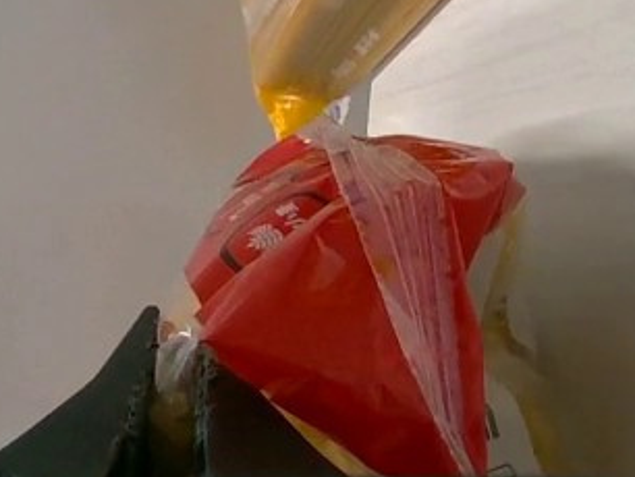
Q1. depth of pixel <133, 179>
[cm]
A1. 35.2 cm

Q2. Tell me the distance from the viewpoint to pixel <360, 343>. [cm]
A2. 11.9 cm

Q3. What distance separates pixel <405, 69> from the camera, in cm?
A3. 28.8 cm

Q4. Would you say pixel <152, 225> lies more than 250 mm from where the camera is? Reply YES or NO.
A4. YES

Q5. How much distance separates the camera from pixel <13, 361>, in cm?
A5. 33.0 cm

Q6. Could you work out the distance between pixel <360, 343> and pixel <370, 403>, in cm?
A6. 0.9 cm

